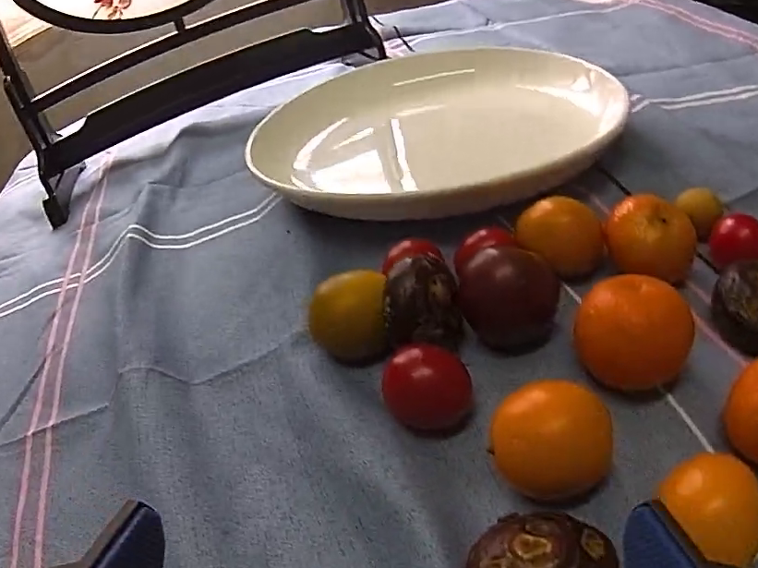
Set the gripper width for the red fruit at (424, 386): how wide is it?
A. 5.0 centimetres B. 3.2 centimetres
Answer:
B
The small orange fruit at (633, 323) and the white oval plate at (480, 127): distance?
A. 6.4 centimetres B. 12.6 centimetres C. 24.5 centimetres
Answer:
C
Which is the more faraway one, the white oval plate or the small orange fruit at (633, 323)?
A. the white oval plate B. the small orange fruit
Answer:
A
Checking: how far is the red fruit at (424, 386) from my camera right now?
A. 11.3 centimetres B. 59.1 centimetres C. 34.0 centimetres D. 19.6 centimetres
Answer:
D
